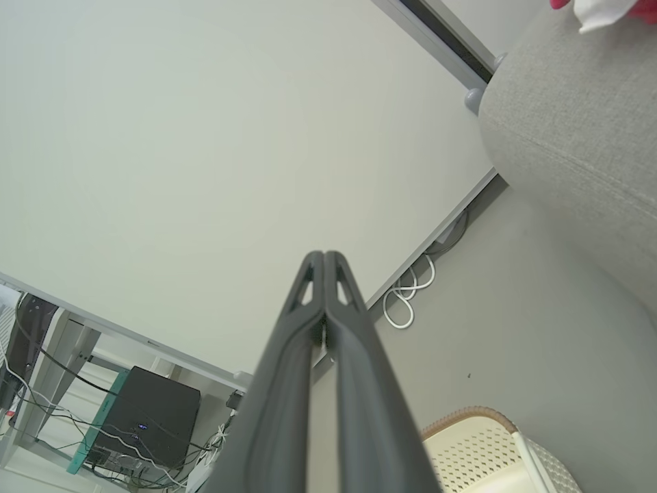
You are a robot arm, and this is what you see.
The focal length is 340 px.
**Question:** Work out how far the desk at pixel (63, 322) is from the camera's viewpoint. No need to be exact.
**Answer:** around 0.96 meters

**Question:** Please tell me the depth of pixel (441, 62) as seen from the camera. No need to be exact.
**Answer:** around 0.63 meters

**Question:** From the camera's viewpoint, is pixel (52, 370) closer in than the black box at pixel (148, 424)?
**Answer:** yep

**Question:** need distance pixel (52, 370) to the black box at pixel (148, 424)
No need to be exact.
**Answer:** around 0.81 meters

